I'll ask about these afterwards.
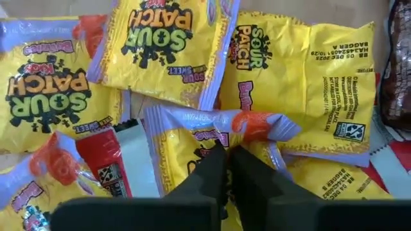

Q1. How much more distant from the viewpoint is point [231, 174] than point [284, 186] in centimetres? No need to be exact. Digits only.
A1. 3

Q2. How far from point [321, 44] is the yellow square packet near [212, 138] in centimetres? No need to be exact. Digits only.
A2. 8

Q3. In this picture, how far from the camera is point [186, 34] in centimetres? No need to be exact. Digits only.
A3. 10

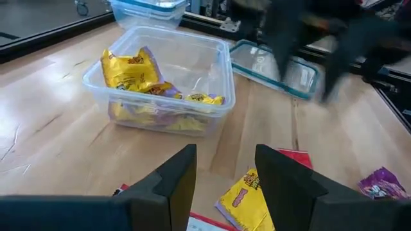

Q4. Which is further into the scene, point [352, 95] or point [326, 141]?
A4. point [352, 95]

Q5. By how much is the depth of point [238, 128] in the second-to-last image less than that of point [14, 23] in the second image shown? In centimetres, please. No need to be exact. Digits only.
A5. 214

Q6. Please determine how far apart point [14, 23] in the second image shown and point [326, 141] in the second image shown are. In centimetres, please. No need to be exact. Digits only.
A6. 316

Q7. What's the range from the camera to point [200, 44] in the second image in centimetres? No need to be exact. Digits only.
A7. 42

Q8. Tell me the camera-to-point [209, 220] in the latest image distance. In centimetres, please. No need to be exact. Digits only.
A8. 21

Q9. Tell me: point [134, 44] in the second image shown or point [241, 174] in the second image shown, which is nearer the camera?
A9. point [241, 174] in the second image shown

